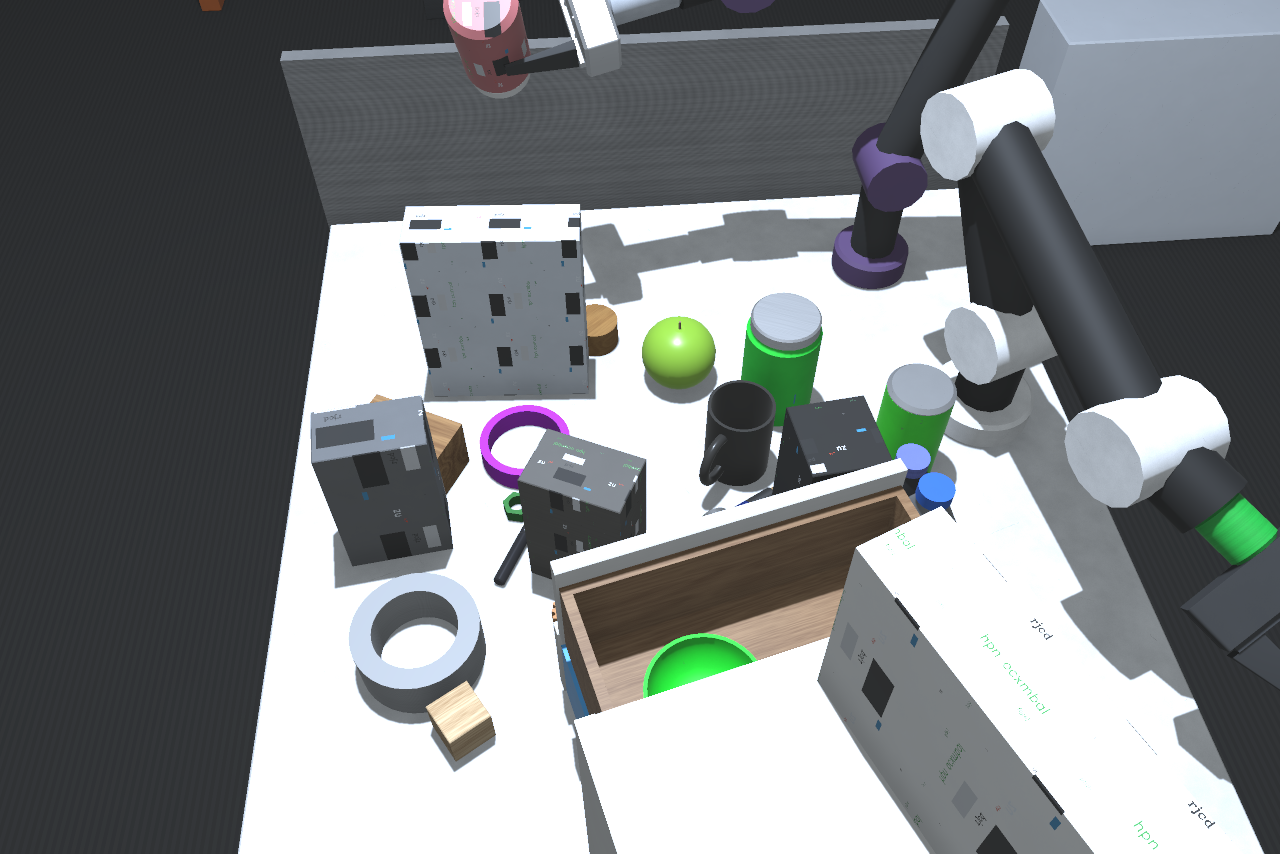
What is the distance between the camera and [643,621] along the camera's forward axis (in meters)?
0.812

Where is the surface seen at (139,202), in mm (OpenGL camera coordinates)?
(-1327, 595, -2788)

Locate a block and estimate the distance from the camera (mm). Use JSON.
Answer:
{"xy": [461, 720], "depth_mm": 875}

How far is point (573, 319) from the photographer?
42.00 inches

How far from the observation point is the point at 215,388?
2371 millimetres

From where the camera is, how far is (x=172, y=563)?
207.9 cm

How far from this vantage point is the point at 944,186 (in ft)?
4.638

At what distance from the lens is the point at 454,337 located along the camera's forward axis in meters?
1.083

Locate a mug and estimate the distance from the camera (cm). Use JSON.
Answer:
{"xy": [737, 446], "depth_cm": 102.7}

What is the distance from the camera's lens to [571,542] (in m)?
0.940

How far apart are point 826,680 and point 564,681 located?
31.7cm

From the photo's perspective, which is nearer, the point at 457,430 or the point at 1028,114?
the point at 1028,114

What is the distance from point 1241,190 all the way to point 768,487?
2.125 metres

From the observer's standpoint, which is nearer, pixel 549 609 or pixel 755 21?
pixel 549 609

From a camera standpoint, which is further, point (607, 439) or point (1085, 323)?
point (607, 439)

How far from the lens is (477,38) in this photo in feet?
3.085

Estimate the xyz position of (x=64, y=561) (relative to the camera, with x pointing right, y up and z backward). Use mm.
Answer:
(-1139, -266, -2082)

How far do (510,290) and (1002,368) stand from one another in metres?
0.483

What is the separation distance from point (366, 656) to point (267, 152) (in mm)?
2378
